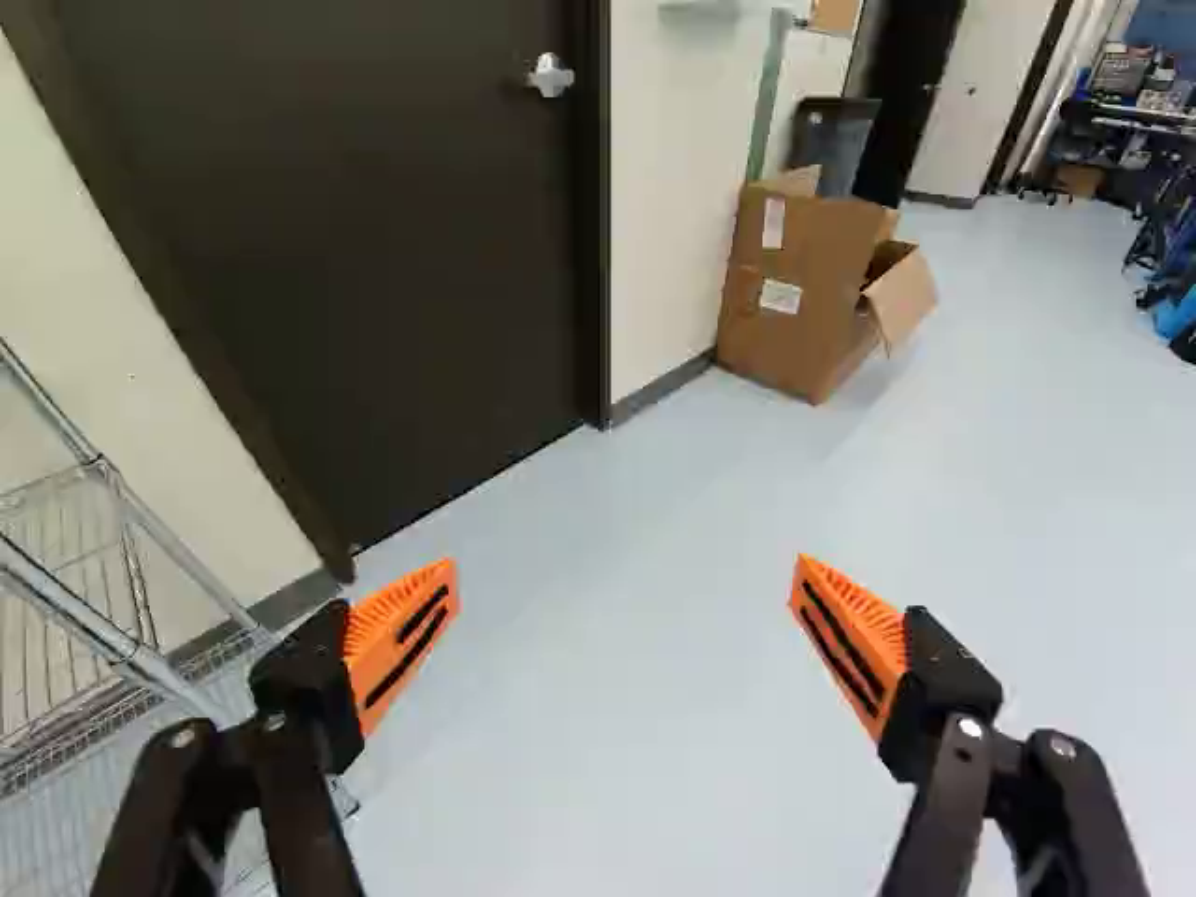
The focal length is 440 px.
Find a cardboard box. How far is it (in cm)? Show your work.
Pixel: (825, 288)
Edge pixels: (783, 389), (857, 201)
Size in the image = sqrt((857 - 783)^2 + (389 - 201)^2) = 202 px
Real size ≈ 66.1 cm
Distance from the camera = focal length * real size / size in the image = 440 * 66.1 / 202 = 144.0 cm
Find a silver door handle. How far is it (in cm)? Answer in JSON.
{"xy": [550, 75], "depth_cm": 90.9}
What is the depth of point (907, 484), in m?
1.397
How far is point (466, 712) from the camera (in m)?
0.899
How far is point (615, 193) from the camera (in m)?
1.157
